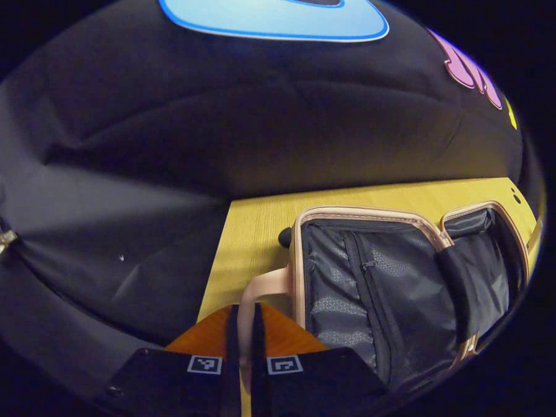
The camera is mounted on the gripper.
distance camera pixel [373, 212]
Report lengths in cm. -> 21.6 cm.
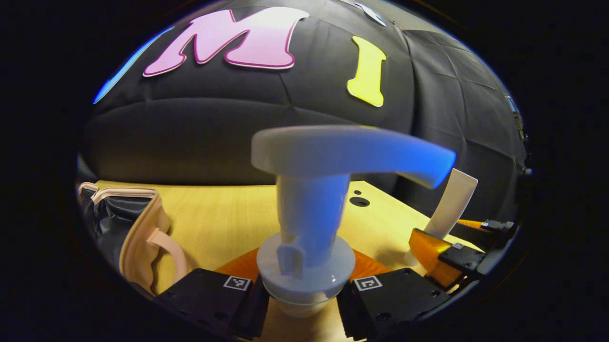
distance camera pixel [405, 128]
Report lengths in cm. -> 45.4 cm.
